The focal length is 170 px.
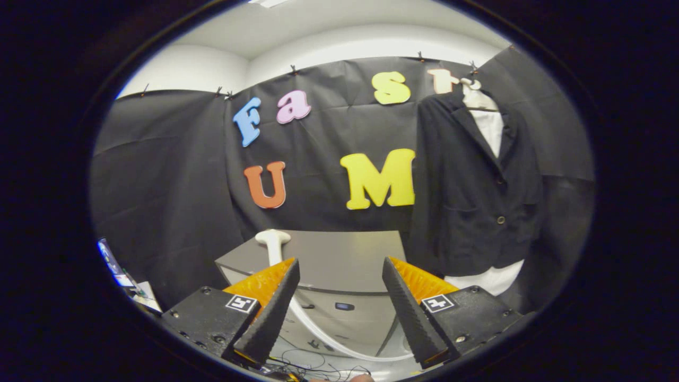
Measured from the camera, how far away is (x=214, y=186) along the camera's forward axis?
2.824 ft

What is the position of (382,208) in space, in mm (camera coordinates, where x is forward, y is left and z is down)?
(839, -189, 87)

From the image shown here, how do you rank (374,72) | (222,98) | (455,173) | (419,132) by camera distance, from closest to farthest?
1. (455,173)
2. (419,132)
3. (374,72)
4. (222,98)

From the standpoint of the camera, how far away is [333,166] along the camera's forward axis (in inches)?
32.91

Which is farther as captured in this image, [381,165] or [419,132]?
[381,165]

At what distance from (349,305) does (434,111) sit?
596mm

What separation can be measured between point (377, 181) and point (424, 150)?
38.5 centimetres

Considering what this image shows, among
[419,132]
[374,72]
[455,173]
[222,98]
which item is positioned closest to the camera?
[455,173]

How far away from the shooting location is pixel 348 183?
0.84 meters

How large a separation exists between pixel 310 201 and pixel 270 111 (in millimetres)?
678

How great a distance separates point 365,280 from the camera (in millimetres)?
304

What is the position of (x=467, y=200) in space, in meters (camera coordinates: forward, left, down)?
(0.359, -0.320, 0.021)

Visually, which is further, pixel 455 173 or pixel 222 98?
pixel 222 98

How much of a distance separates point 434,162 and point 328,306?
1.625ft

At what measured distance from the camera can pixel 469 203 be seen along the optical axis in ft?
1.17

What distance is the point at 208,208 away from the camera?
2.643 feet

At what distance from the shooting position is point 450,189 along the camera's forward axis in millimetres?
394

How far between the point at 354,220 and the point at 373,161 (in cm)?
36.2

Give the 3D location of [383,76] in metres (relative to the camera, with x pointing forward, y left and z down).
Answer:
(0.675, -0.208, -0.710)

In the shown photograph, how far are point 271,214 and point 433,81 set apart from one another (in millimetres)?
1301

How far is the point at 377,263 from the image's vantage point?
37.3 centimetres

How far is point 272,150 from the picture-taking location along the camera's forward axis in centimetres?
89.4

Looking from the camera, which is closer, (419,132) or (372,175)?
(419,132)
